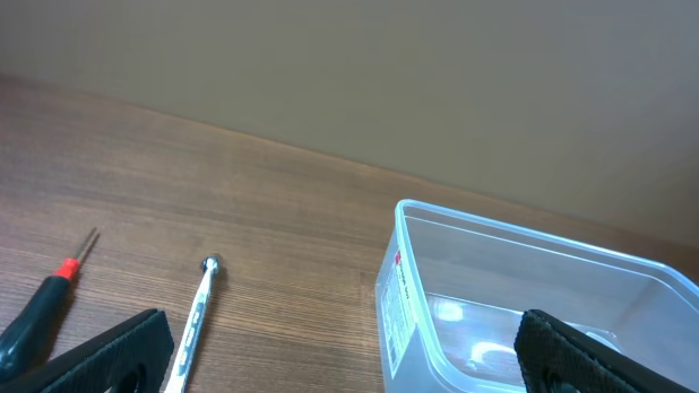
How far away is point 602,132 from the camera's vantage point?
60.6cm

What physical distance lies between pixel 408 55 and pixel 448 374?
0.461 meters

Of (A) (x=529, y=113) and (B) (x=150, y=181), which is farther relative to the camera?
(A) (x=529, y=113)

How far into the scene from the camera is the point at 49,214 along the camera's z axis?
0.328m

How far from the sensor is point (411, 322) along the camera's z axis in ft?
0.783

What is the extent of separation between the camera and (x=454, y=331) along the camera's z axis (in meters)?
0.351

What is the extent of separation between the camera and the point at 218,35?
0.523 m

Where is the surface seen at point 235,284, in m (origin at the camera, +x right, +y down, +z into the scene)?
(-0.100, 0.077, 0.322)

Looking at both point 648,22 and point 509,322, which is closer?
point 509,322

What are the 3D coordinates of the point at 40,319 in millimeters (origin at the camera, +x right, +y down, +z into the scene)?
(-201, 80, 234)

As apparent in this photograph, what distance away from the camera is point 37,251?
0.291 metres

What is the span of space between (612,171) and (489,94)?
283mm

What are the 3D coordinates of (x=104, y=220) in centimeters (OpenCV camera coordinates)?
(-23.0, 2.3, 34.1)

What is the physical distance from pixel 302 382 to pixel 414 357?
0.295ft

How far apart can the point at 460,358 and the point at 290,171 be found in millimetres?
332

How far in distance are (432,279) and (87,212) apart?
342mm

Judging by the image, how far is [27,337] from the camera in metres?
0.222

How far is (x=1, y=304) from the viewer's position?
247 millimetres

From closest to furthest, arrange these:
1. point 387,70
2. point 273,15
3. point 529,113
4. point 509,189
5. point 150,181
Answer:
point 150,181
point 273,15
point 387,70
point 529,113
point 509,189

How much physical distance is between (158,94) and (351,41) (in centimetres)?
30.5

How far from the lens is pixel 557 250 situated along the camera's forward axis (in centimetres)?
36.6

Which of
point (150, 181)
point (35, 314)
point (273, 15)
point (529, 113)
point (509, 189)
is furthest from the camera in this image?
point (509, 189)

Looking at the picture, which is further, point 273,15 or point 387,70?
point 387,70
